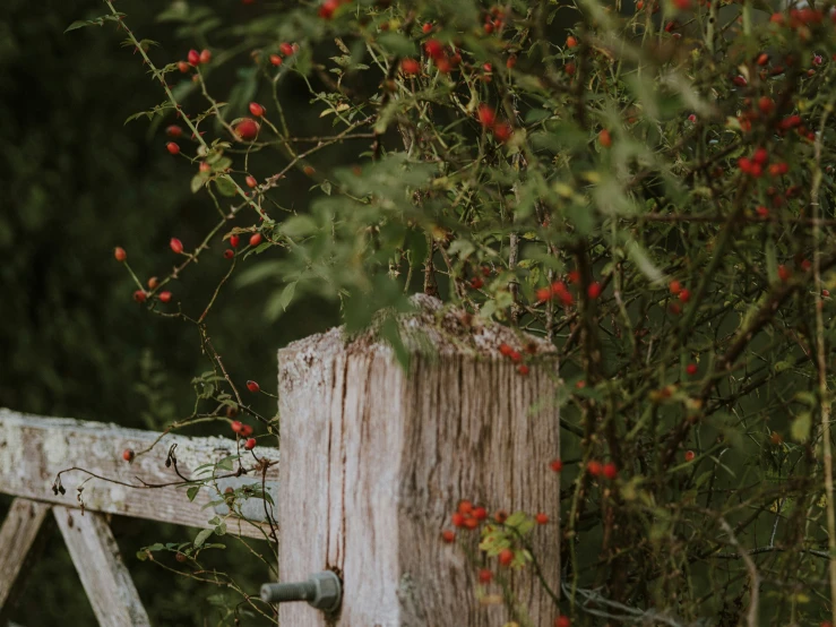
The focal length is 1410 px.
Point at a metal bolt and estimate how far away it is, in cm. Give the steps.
Pixel: (308, 591)
Opposite edges: (261, 593), (342, 591)
Span in pixels = √((342 − 261)² + (593 − 591)²) = 81 px
Actual span ≈ 5.5 cm
Depth = focal length × actual span ÷ span in pixels = 1410 × 5.5 ÷ 81 = 95.7 cm
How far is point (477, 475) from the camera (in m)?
0.947
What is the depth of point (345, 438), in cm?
96.5
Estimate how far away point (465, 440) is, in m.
0.942
